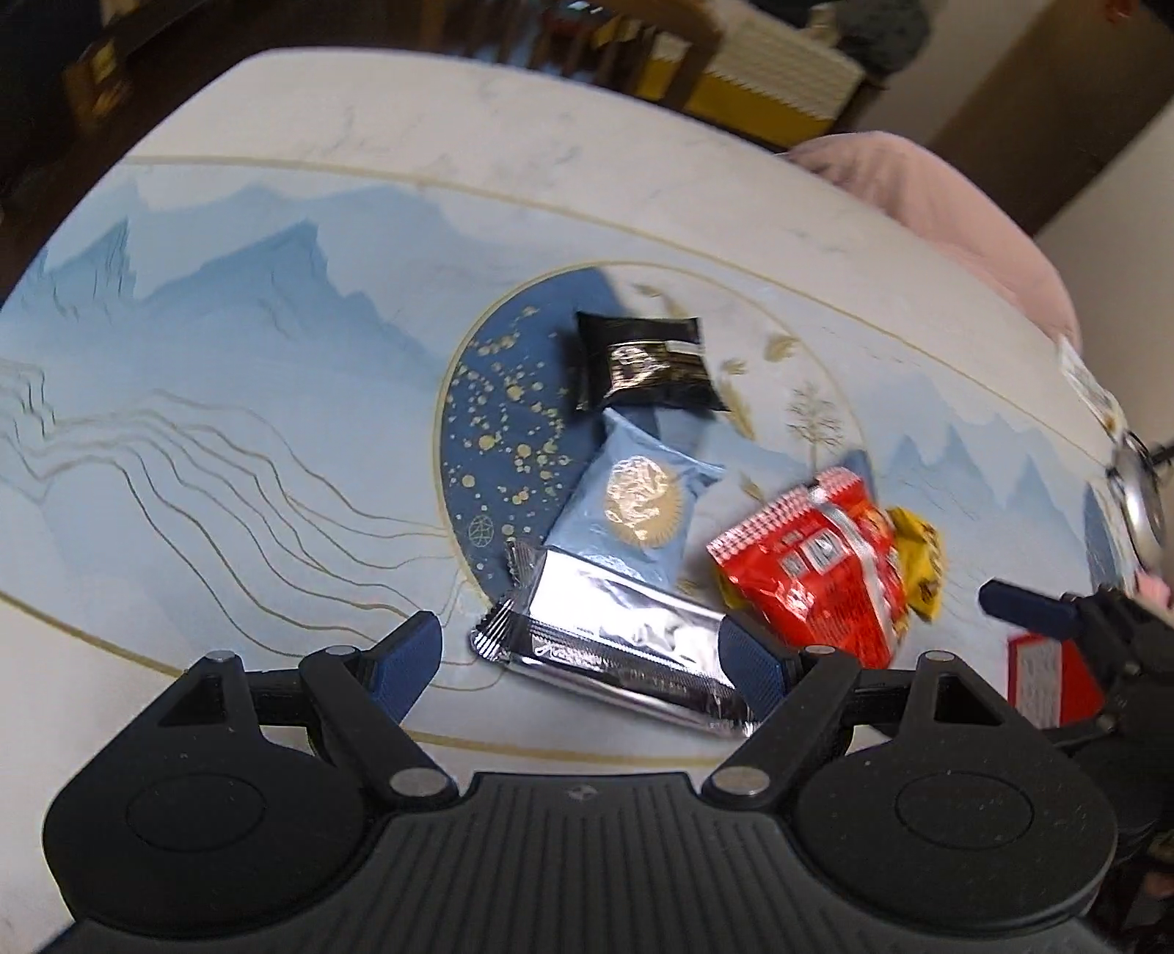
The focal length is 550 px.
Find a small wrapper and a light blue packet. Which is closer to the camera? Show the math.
Small wrapper: at (585, 627), depth ≈ 19.7 cm
Light blue packet: at (625, 518), depth ≈ 22.7 cm
Compare the depths: 19.7 < 22.7
Answer: small wrapper
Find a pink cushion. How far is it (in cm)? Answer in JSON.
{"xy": [886, 170], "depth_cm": 55.2}
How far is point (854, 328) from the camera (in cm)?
34.8
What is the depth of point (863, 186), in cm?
57.7
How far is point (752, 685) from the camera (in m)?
0.116
